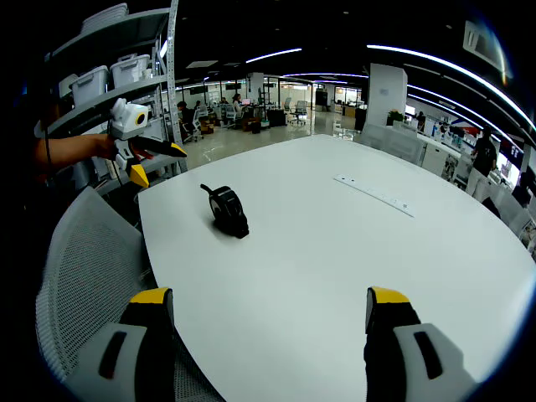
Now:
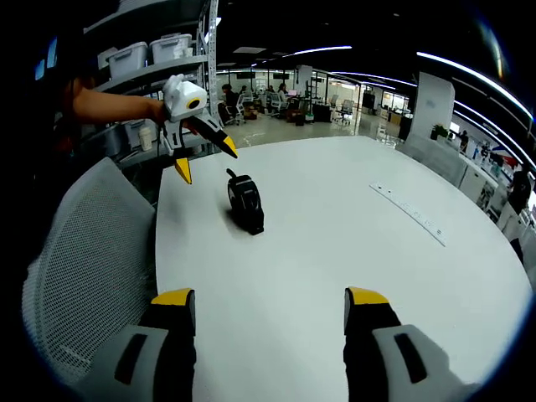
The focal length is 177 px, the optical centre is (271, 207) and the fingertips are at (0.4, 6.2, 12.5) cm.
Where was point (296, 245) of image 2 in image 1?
[280, 241]
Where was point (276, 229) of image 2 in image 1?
[261, 231]
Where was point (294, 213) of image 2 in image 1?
[272, 214]
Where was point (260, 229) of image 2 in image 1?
[245, 232]
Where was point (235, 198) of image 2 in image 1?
[219, 208]
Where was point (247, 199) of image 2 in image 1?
[231, 207]
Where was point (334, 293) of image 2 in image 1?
[327, 285]
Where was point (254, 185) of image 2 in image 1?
[234, 194]
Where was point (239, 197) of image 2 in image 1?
[223, 206]
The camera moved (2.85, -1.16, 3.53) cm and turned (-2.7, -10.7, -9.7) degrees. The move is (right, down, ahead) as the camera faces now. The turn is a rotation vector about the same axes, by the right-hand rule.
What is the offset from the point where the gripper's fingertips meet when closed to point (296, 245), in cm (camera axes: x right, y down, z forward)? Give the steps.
Same point in image 1: (280, 241)
Lens distortion: small
Without the rotation = (280, 241) rotated by (2.7, 10.7, 9.7) degrees = (308, 237)
Shift in x = 308 - 296 = 12 px
Pixels from centre = 308 - 271 = 37 px
Depth = (focal length · move right - pixels from centre · move ahead) / shift = (177 · 2.85 - 37 · 3.53) / 12 = (504.45 - 130.61) / 12 = 373.84 / 12 = 31.2 cm
Right of the camera ≈ 4.4 cm
Down from the camera ≈ 6.9 cm
From the fingertips = (right, down, depth) - fingertips = (4.4, 6.9, 31.2) - (0.4, 6.2, 12.5) = (4.0, 0.7, 18.7) cm
Would the fingertips close on that exact spot? no
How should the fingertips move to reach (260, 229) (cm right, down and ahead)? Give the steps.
Same point in image 1: (245, 232)
Lens distortion: small
Without the rotation = (245, 232) rotated by (2.7, 10.7, 9.7) degrees = (275, 221)
Shift in x = 275 - 260 = 15 px
Pixels from centre = 275 - 271 = 4 px
Depth = (focal length · move right - pixels from centre · move ahead) / shift = (177 · 2.85 - 4 · 3.53) / 15 = (504.45 - 14.12) / 15 = 490.33 / 15 = 32.7 cm
Right of the camera ≈ -2.1 cm
Down from the camera ≈ 4.2 cm
From the fingertips = (right, down, depth) - fingertips = (-2.1, 4.2, 32.7) - (0.4, 6.2, 12.5) = (-2.5, -2.0, 20.2) cm
Would the fingertips close on that exact spot? no
